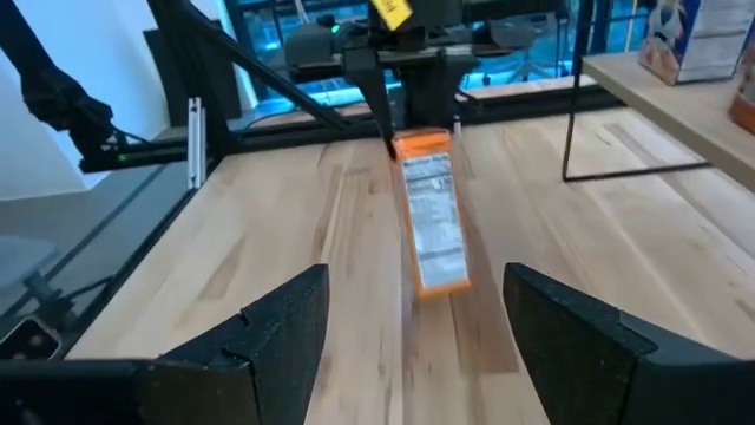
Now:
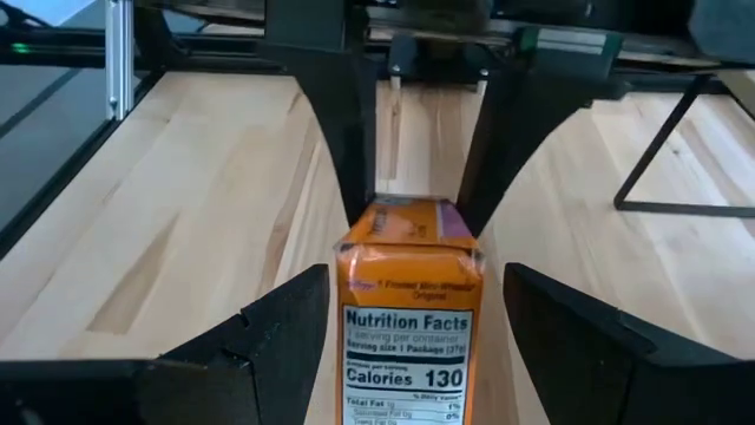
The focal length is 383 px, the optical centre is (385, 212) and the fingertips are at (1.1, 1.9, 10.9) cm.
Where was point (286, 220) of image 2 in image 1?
[323, 224]
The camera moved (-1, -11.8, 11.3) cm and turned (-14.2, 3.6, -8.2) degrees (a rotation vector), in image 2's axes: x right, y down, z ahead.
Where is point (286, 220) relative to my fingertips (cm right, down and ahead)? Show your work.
In image 1: (323, 224)
Lens distortion: small
With the camera's turn undone = (323, 224) rotated by (14.2, -3.6, 8.2) degrees = (302, 116)
Parallax in y = 116 − 220 = -104 px
Pixels from centre = 116 − 212 = -96 px
Depth = (focal length × move down − pixels from centre × move ahead) / parallax = (383 × (-11.8) − (-96) × 11.3) / (-104) = (-4519.4 − (-1084.8)) / (-104) = -3434.6 / (-104) = 33.0 cm
Right of the camera = (x − centre x) × depth / focal length = (286 − 385) × 33.0 / 383 = -8.5 cm
Down from the camera = (y − centre y) × depth / focal length = (220 − 212) × 33.0 / 383 = 0.7 cm
Offset = (right, down, depth) − fingertips = (-8.5, 0.7, 33.0) − (1.1, 1.9, 10.9) = (-9.6, -1.2, 22.1) cm
Between the fingers? no
